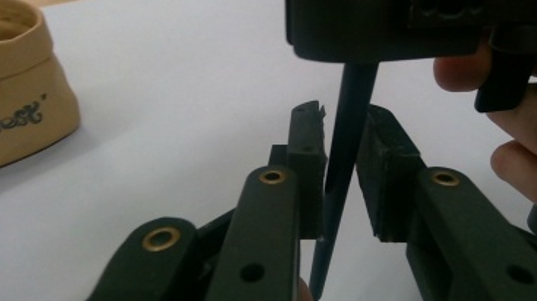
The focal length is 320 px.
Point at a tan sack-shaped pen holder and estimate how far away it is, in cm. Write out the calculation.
Position in the image: (37, 101)
Opposite edges: (38, 10), (38, 149)
Size in the image = 149 - 10 = 139 px
Real size ~ 8.4 cm
Depth = focal length * real size / size in the image = 320 * 8.4 / 139 = 19.3 cm
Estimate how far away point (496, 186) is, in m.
0.24
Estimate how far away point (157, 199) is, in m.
0.19
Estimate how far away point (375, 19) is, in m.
0.06
